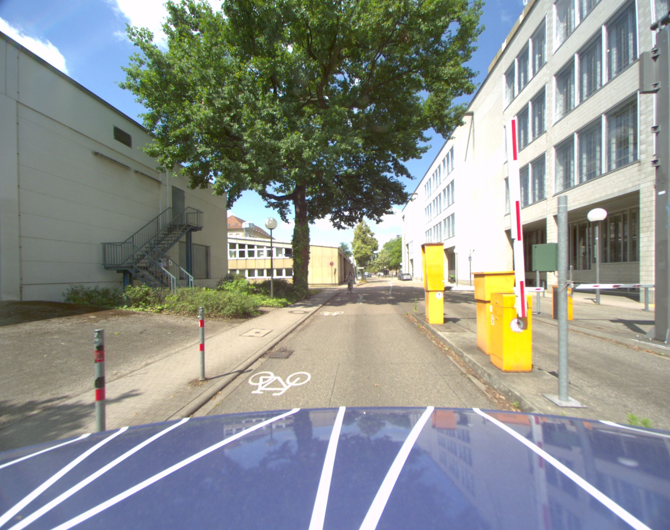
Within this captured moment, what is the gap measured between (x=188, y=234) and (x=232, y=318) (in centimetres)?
1030

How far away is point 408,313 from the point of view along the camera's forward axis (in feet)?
29.7

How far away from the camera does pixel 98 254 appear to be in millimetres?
10931

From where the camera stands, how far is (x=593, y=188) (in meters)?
12.8

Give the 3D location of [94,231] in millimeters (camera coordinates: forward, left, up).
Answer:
(10838, 9633, 1300)

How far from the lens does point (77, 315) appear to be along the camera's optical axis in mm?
7395

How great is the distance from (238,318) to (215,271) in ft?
40.3

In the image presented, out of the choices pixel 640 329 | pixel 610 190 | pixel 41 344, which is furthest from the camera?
pixel 610 190

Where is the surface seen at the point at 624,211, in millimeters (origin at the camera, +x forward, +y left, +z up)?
(14182, -16136, 2978)

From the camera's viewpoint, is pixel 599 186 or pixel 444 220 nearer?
pixel 599 186

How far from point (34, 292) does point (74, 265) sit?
5.00 feet

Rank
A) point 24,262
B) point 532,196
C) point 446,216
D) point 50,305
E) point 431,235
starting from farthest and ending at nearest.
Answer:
point 431,235 > point 446,216 > point 532,196 > point 50,305 > point 24,262

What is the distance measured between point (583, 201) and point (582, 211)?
1909mm

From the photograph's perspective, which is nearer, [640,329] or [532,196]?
[640,329]

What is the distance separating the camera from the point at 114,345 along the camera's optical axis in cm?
542

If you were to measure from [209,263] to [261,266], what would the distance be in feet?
50.0

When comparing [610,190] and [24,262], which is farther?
[610,190]

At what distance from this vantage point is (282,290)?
1361cm

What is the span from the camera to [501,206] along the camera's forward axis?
21.5 metres

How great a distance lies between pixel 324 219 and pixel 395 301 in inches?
443

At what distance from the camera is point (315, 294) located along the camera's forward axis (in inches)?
765

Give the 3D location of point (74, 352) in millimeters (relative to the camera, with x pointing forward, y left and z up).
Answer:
(4886, 4795, -1610)

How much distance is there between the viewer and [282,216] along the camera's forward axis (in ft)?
61.9
